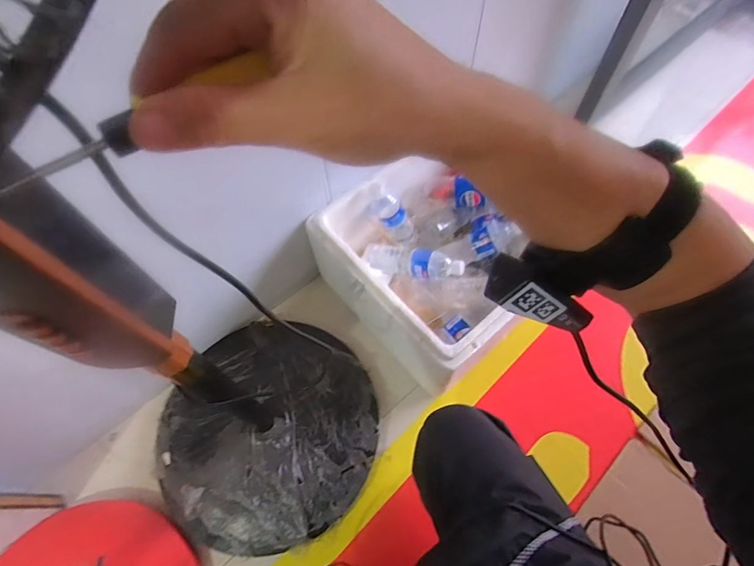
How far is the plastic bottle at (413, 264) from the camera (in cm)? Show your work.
Edge pixels: (361, 257), (465, 268)
True size ≈ 23.6 cm
Size in the image = √((465 − 361)² + (268 − 257)²) = 105 px
Focal length ≈ 400 px
Distance from the camera = focal length × true size / size in the image = 400 × 23.6 / 105 = 89.9 cm
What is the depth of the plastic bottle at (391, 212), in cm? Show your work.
Edge pixels: (369, 190), (413, 238)
True size ≈ 14.4 cm
Size in the image = √((413 − 369)² + (238 − 190)²) = 65 px
Distance from the camera = focal length × true size / size in the image = 400 × 14.4 / 65 = 88.6 cm
